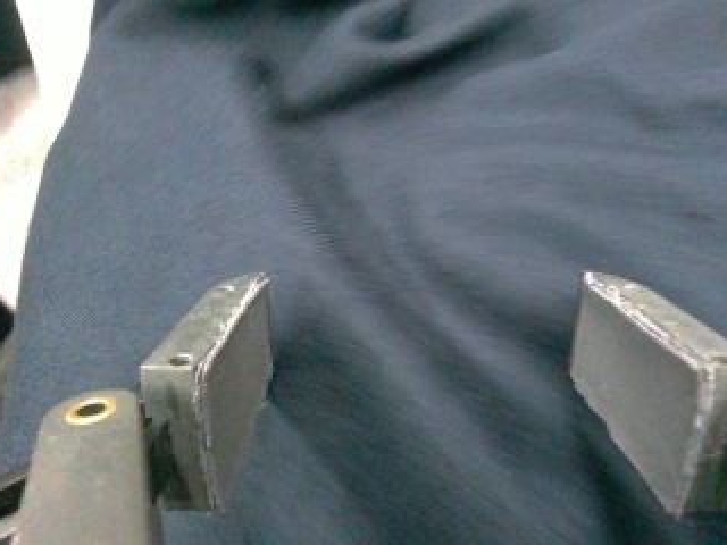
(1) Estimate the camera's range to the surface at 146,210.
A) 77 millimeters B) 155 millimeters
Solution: B) 155 millimeters
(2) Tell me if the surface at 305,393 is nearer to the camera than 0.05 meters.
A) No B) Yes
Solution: A) No
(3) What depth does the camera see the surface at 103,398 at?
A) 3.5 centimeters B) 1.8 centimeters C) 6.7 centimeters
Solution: C) 6.7 centimeters
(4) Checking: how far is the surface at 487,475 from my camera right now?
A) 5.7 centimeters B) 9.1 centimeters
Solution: B) 9.1 centimeters
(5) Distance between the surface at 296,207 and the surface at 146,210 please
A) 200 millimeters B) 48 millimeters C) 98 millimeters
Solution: B) 48 millimeters
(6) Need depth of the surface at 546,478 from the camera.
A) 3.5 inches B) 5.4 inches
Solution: A) 3.5 inches
